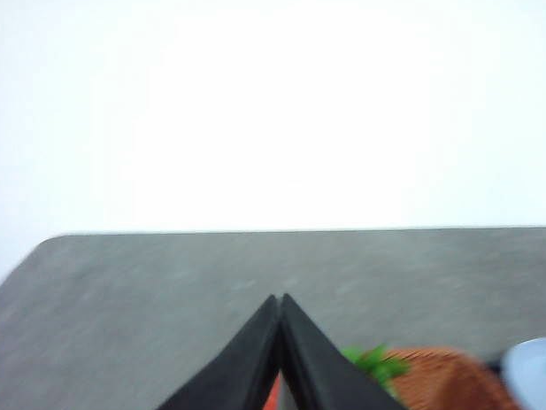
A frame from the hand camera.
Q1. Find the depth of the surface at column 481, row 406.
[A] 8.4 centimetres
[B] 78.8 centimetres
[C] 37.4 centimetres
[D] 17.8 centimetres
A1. C

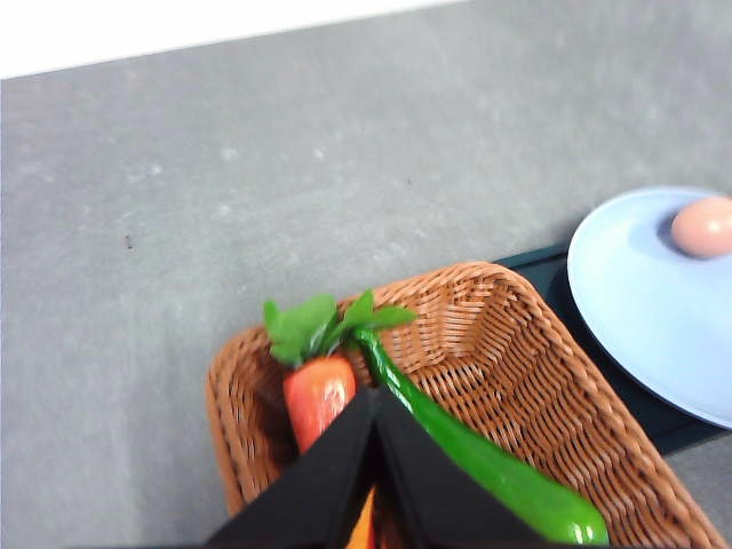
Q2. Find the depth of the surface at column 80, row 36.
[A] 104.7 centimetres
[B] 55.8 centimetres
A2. B

